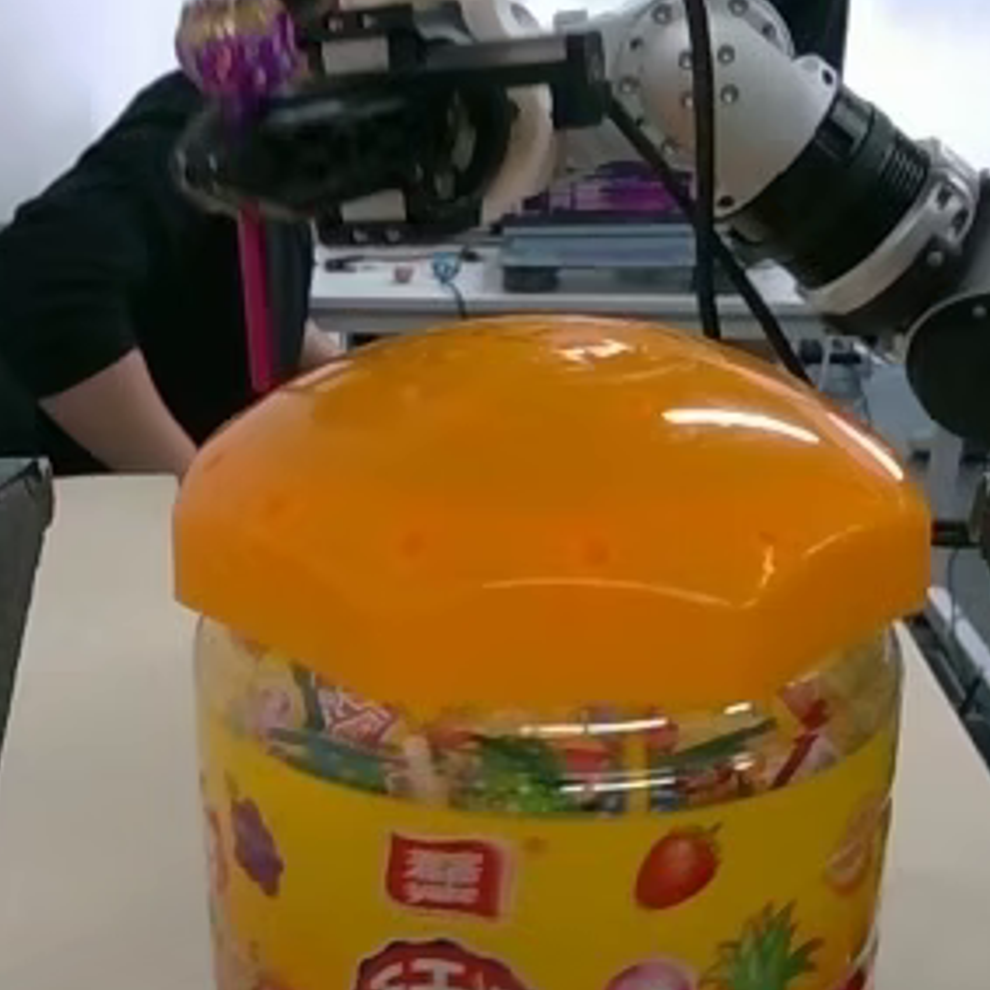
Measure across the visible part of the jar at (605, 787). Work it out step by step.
True span ≈ 12.3 cm
Opposite edges: (201, 787), (893, 787)
Apparent span = 893 − 201 = 692 px
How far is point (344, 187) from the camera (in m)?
0.317
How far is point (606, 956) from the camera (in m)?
0.219
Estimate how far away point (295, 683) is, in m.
0.229
